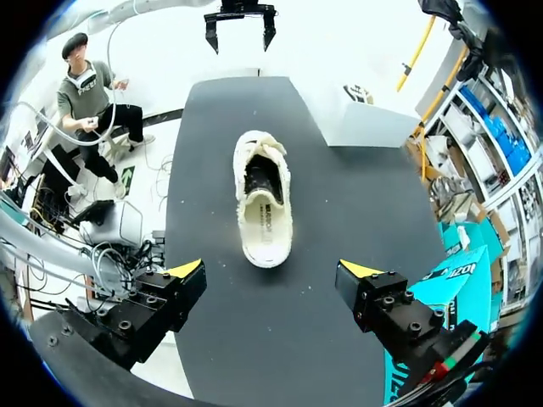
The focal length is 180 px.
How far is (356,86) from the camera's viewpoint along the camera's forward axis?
46.7 centimetres

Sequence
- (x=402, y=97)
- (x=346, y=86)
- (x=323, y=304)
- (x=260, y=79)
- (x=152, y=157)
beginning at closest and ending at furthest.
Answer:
1. (x=323, y=304)
2. (x=402, y=97)
3. (x=346, y=86)
4. (x=260, y=79)
5. (x=152, y=157)

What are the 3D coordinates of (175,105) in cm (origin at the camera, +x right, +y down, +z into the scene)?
(-93.2, -91.5, 134.2)

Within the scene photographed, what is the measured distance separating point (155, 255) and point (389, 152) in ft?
3.800

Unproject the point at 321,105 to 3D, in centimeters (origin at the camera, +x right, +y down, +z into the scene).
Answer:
(12.3, -24.6, 40.1)

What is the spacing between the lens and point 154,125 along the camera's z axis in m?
1.384

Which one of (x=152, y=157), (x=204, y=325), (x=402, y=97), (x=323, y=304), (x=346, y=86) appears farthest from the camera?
(x=152, y=157)

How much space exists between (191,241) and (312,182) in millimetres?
260

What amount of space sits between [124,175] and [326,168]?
1.569m

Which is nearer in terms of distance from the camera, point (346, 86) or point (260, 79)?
point (346, 86)

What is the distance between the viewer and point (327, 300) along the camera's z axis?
26.0 cm

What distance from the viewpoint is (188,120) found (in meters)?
0.417

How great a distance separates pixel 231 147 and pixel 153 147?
52.80 inches

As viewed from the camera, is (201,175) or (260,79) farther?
(260,79)

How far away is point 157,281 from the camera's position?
6.4 centimetres

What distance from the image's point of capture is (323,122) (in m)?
0.411

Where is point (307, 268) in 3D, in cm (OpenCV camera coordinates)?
(5.8, 11.2, 28.3)

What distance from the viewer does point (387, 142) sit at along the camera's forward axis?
0.433m

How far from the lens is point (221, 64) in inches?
43.16

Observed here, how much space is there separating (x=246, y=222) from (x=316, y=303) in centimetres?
17.9

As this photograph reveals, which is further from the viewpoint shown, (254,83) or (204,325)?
(254,83)

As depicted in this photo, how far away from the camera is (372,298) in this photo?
6.4 centimetres

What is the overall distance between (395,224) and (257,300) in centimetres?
33.4
